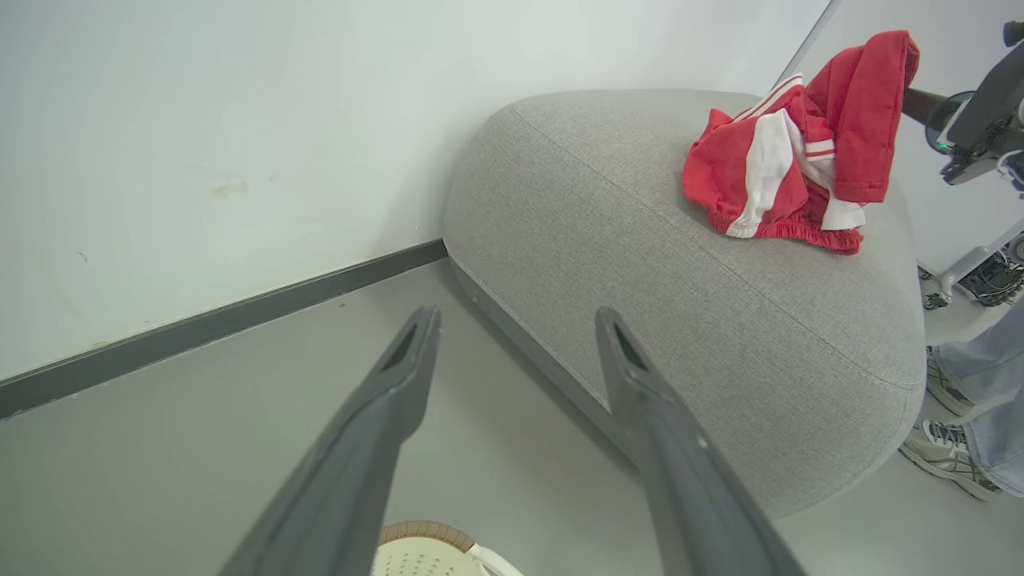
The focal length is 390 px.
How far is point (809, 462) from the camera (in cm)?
34.2
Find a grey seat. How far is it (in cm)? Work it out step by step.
Position in the image: (641, 263)
Opposite edges: (469, 140), (917, 415)
Apparent span = √((917 - 469)² + (415 - 140)²) = 526 px
Real span ≈ 52.7 cm
Distance = focal length · real span / apparent span = 390 · 52.7 / 526 = 39.1 cm
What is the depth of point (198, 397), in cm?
43.2
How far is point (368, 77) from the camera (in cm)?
39.2
